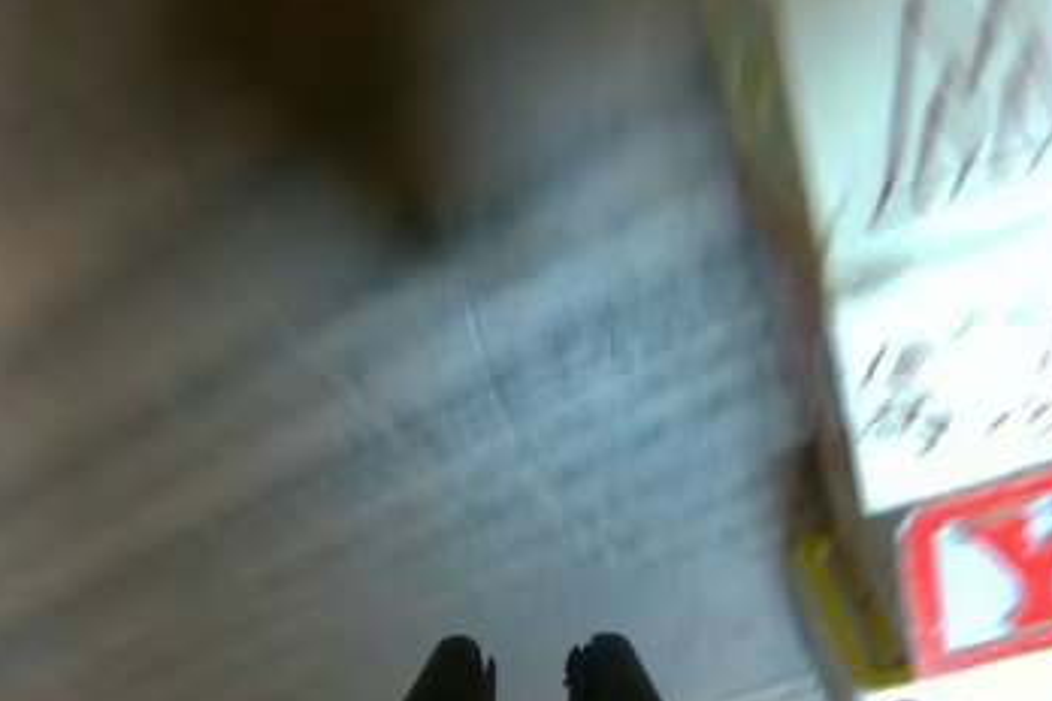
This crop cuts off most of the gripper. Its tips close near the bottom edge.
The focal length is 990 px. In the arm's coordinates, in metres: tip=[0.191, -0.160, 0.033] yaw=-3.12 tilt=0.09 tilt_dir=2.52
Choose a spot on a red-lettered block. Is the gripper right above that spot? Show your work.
Red-lettered block: pixel (1035, 554)
Going straight down, the gripper lands at: (489, 433)
Error right in the image ≈ 0.060 m
Error up in the image ≈ 0.002 m
Image right, in the arm's axes = (cos(yaw), sin(yaw)) = (cos(-3.12), sin(-3.12)) = (-1.000, -0.022)
Image up, in the arm's axes = (-sin(yaw), cos(yaw)) = (0.022, -1.000)
Move = error right * image right + error up * image up = 0.060 * (-1.000, -0.022) + 0.002 * (0.022, -1.000) = (-0.060, -0.003) m
New position = tip + move = (0.191, -0.160) + (-0.060, -0.003) = (0.131, -0.163) m
Distance to move = sqrt((-0.060)^2 + (-0.003)^2) = 0.060 m
Lined up (within 0.02 m)? 0.060 >= 0.02, so no
